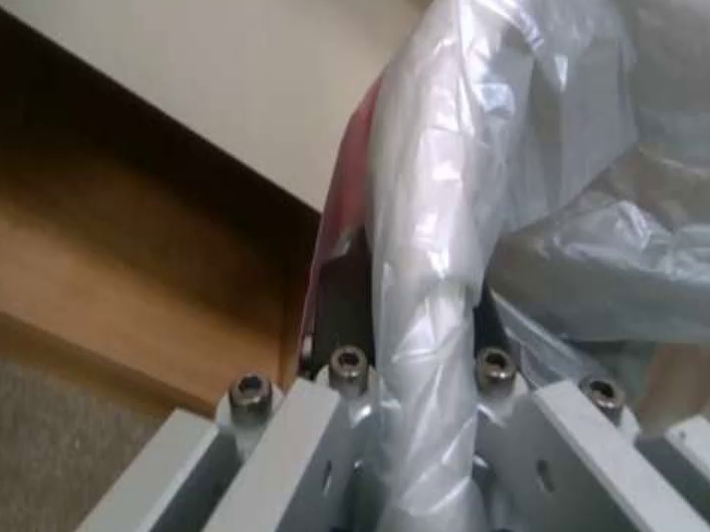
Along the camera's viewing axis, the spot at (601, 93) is 133mm out.
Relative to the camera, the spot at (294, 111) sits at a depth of 301mm.
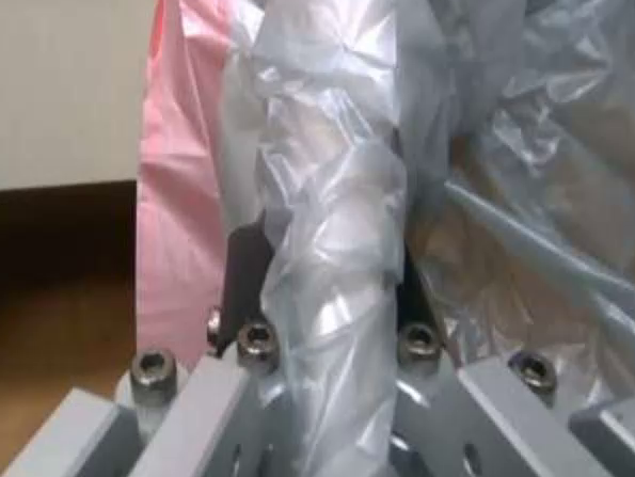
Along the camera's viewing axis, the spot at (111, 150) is 292mm out.
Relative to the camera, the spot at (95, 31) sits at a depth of 262mm.
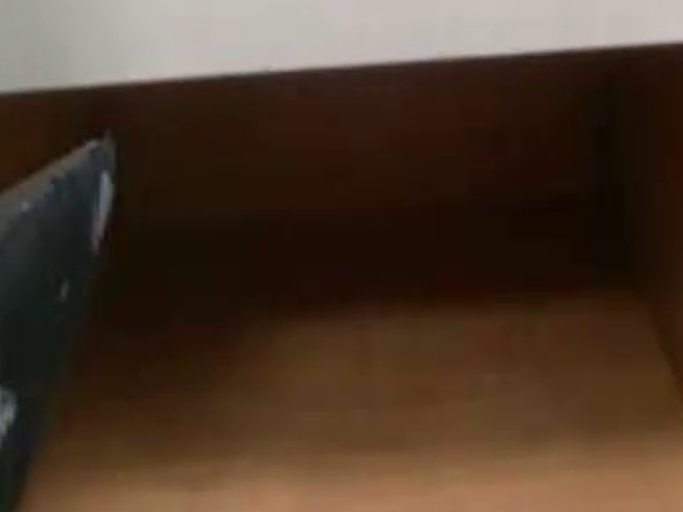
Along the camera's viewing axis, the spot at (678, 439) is 456mm out.
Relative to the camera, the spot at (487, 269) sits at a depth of 585mm.
